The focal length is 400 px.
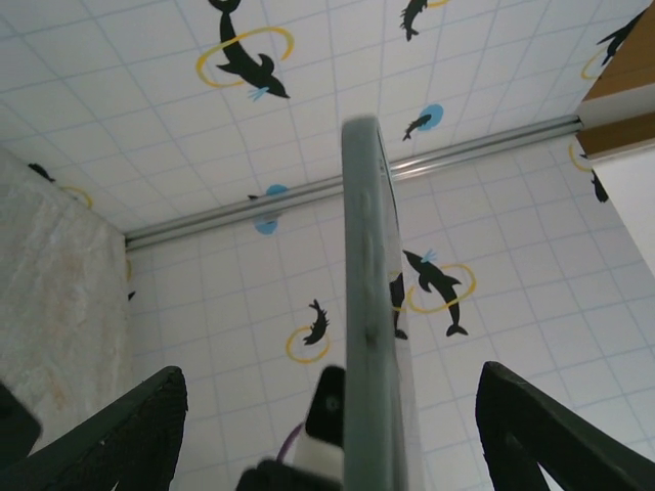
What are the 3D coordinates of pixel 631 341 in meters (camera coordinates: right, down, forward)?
(0.533, 0.163, 0.692)

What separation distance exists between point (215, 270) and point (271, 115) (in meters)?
0.338

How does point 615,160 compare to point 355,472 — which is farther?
point 615,160

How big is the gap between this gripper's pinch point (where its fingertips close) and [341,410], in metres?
0.135

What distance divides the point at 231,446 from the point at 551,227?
0.713 metres

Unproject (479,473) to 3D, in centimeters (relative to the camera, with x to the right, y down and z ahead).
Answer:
(24.7, 36.4, 64.1)

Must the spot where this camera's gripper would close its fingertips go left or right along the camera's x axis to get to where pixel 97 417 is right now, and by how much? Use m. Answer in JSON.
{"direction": "left", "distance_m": 0.040}

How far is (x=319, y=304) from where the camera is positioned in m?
0.758

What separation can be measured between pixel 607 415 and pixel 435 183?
0.504 m

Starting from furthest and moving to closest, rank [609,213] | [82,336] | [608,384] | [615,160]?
[615,160] → [609,213] → [608,384] → [82,336]

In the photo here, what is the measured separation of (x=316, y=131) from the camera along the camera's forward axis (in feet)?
2.210

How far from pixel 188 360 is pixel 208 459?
0.567ft

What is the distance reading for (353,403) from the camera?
0.272 ft

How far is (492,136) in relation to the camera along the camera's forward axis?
0.816 metres

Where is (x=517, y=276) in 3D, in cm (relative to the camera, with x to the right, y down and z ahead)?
(35.7, 5.5, 74.6)

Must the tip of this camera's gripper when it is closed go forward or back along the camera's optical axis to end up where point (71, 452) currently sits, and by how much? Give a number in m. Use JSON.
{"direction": "back", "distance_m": 0.037}

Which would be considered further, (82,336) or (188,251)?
(188,251)

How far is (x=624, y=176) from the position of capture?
1254 mm

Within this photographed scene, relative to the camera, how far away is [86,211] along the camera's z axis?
0.657m

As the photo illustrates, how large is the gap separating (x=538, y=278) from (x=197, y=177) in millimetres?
649

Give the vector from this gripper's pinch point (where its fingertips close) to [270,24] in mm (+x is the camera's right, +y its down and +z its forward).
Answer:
(-67, -298, 377)

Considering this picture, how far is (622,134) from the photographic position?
1.208m

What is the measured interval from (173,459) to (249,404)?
66.6cm

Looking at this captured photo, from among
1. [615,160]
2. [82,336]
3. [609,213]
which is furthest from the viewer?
[615,160]

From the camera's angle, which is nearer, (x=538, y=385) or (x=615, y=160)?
(x=538, y=385)

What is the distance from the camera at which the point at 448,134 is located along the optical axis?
30.66 inches

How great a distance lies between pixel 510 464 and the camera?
0.081 m
